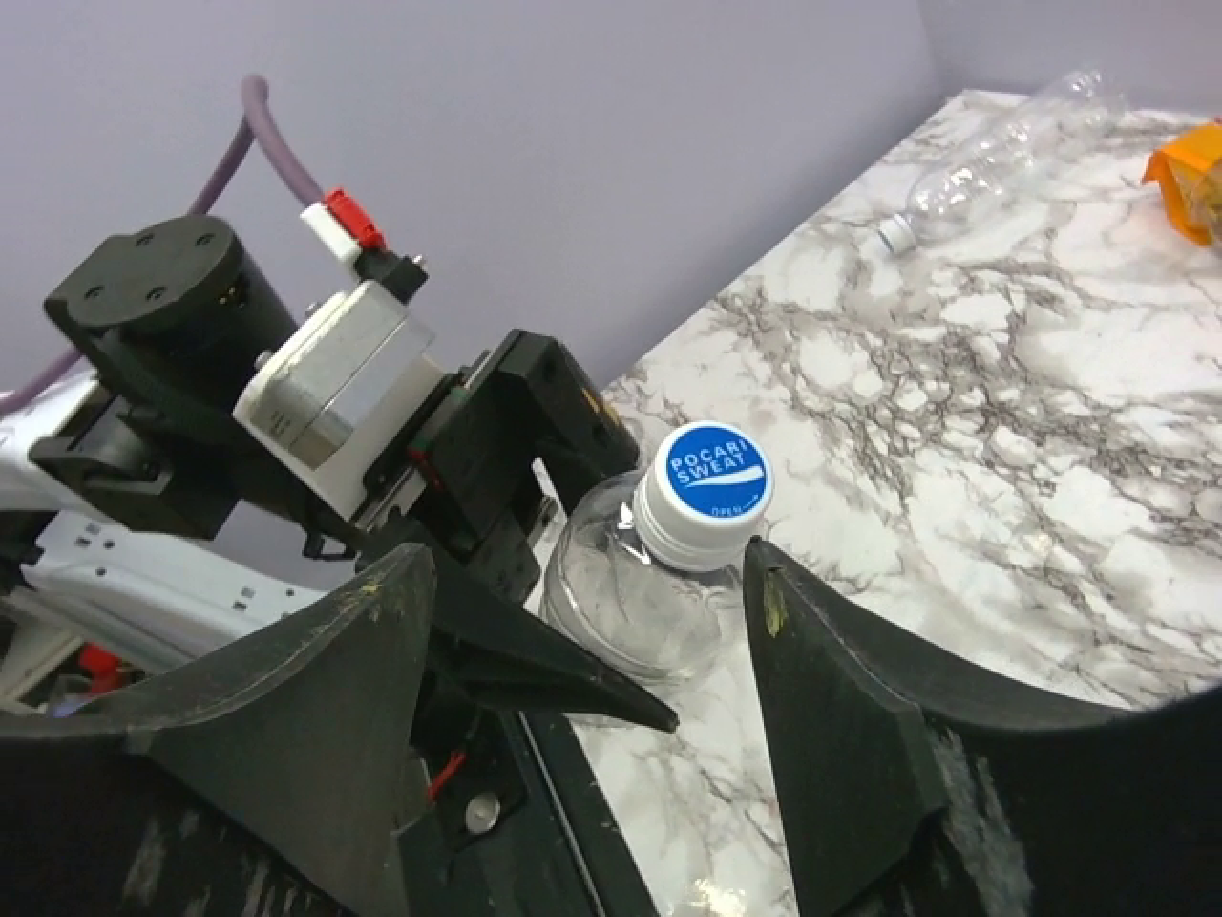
Question: how wide would u say the white cap at (701, 497) is
Use inches.
Answer: Just about 1.1 inches.

